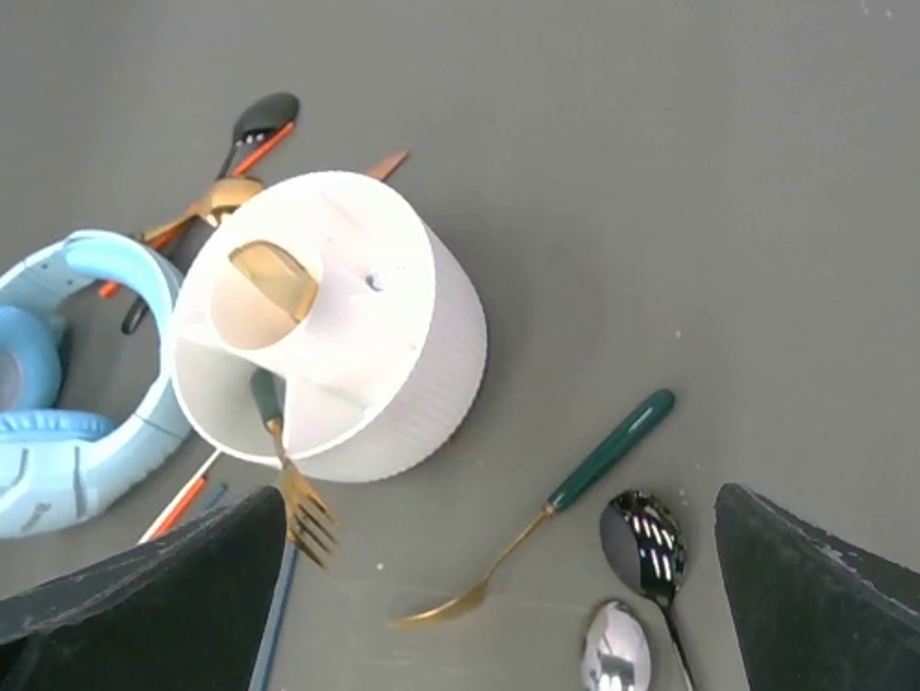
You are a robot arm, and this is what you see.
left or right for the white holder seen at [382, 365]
For the white holder seen at [382, 365], it's left.

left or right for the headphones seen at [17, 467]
For the headphones seen at [17, 467], it's left.

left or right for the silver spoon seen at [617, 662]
For the silver spoon seen at [617, 662], it's right.

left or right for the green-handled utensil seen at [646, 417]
For the green-handled utensil seen at [646, 417], it's right.

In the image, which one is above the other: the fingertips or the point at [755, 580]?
In the image, the fingertips are above the point at [755, 580].

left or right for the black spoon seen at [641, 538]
For the black spoon seen at [641, 538], it's right.

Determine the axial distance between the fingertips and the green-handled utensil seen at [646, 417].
About 14.8 centimeters, forward only.

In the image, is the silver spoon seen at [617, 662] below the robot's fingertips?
Yes.

